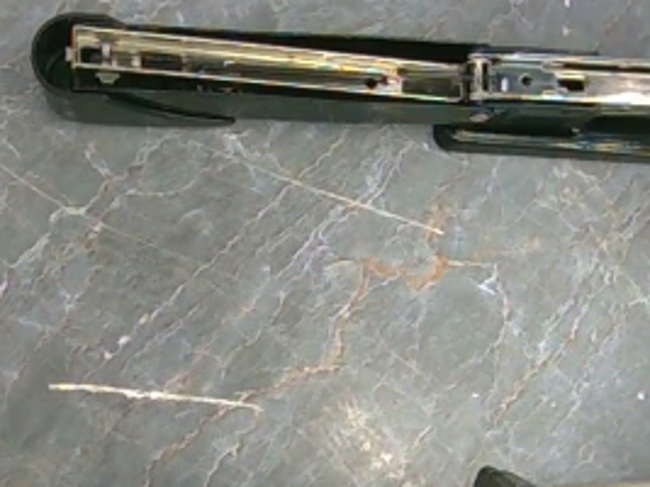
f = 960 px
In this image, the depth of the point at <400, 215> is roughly 340 mm.
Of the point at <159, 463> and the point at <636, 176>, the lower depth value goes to the point at <159, 463>.
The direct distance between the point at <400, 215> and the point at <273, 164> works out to 47 mm.
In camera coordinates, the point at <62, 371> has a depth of 297 mm.
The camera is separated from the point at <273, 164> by 331 mm.
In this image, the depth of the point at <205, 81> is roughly 305 mm.
